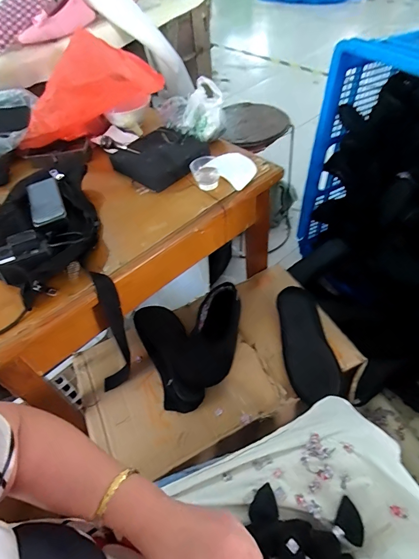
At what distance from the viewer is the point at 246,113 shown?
115.2 centimetres

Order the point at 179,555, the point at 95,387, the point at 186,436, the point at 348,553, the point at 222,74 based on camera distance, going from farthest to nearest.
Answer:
1. the point at 222,74
2. the point at 95,387
3. the point at 186,436
4. the point at 348,553
5. the point at 179,555

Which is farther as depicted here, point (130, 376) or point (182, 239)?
point (130, 376)

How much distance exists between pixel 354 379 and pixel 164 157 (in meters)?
0.588

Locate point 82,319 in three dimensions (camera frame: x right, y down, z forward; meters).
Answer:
(-0.195, 0.061, 0.530)

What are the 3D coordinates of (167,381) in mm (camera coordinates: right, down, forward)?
(-78, 190, 646)

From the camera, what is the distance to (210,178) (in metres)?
0.636

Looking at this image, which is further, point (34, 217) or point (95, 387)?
point (95, 387)

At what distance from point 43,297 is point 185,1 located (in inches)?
40.63

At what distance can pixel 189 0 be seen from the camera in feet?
3.440

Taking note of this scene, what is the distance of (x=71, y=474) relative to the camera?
344 millimetres

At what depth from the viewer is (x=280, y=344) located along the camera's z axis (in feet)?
2.363

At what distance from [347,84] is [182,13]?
56.0cm

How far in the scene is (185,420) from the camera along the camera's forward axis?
66.2 centimetres

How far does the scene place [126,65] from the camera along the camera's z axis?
68.3 cm

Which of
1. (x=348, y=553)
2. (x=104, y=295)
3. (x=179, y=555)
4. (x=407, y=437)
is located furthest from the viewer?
(x=407, y=437)

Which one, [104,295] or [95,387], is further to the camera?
[95,387]

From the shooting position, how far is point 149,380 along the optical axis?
712 millimetres

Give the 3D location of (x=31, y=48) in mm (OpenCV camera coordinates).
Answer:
(-428, -555, 829)

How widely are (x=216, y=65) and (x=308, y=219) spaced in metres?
1.711

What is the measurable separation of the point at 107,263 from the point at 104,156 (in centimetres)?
30.1

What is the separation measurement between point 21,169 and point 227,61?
2100mm

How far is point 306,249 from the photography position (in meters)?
1.204
